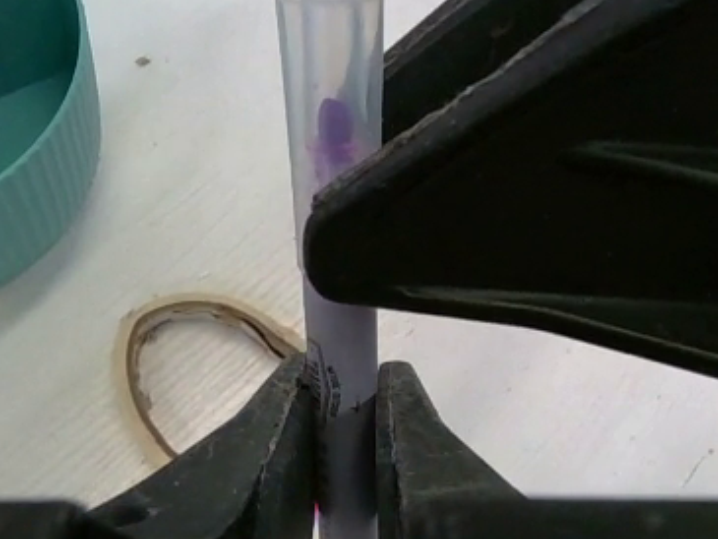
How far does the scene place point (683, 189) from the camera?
84 millimetres

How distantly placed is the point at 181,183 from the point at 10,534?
333mm

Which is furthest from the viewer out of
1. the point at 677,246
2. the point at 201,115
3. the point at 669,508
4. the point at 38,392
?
the point at 201,115

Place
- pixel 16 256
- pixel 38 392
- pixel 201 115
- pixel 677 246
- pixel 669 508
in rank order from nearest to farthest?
pixel 669 508
pixel 677 246
pixel 16 256
pixel 38 392
pixel 201 115

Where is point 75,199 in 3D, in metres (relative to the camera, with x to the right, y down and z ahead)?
(-0.110, -0.027, 0.302)

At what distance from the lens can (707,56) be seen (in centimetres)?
7.5

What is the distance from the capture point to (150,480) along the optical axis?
8.7cm

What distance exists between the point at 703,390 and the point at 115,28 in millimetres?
337

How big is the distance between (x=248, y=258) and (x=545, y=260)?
267 mm

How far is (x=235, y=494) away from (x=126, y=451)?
0.247 m

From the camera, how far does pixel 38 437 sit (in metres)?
0.306

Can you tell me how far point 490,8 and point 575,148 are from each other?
3.6 cm

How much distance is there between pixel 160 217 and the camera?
34.9 centimetres

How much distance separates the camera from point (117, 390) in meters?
0.318

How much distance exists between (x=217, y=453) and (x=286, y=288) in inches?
10.02

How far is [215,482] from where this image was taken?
3.38 inches

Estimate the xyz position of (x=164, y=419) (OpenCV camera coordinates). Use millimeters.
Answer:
(-80, 62, 318)

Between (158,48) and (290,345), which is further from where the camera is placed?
(158,48)

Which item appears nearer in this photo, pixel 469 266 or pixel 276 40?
pixel 469 266

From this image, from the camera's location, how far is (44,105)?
0.328 meters

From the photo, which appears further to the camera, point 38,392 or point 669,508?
point 38,392

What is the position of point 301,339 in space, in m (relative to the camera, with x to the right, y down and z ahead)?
(-0.025, 0.031, 0.339)

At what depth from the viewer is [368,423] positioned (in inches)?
4.86
